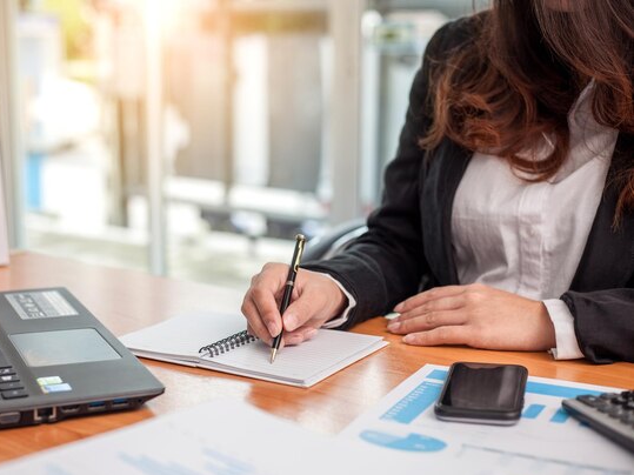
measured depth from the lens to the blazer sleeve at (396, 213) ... 1.69 m
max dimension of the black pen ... 0.13 m
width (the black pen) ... 0.01 m
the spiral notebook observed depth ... 1.32 m
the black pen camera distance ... 1.35 m
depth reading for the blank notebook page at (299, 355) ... 1.31 m
